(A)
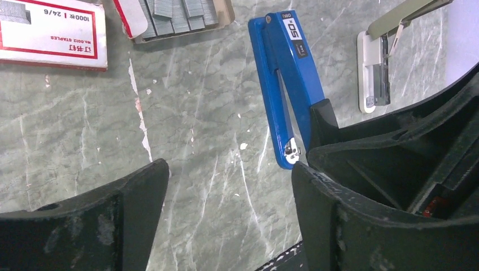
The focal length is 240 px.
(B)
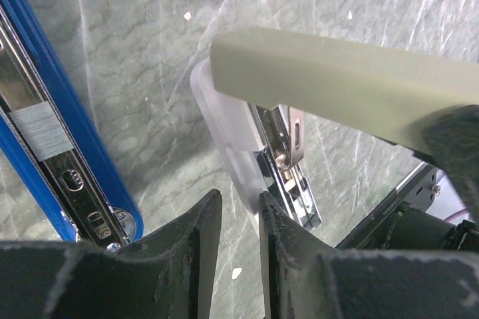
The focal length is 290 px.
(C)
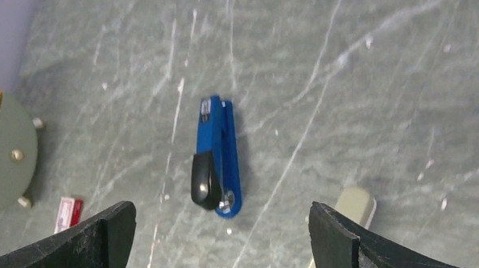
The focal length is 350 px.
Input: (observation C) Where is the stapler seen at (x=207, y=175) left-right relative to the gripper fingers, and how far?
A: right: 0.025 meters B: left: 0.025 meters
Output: B
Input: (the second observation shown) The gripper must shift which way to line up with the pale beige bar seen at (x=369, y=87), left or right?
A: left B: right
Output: B
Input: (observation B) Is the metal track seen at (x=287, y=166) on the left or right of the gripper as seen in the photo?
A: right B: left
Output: A
